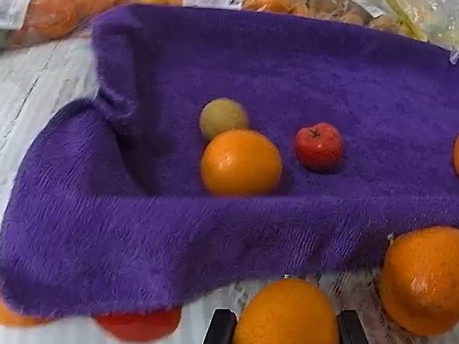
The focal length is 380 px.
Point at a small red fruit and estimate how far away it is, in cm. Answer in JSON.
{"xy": [320, 147], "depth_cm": 18.1}
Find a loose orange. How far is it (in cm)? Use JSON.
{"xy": [431, 280], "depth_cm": 12.6}
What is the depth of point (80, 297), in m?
0.118
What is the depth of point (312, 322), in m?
0.099
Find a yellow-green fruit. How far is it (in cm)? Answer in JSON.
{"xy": [223, 117], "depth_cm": 17.8}
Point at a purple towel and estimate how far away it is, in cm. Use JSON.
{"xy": [267, 221], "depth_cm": 12.6}
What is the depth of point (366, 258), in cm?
15.3
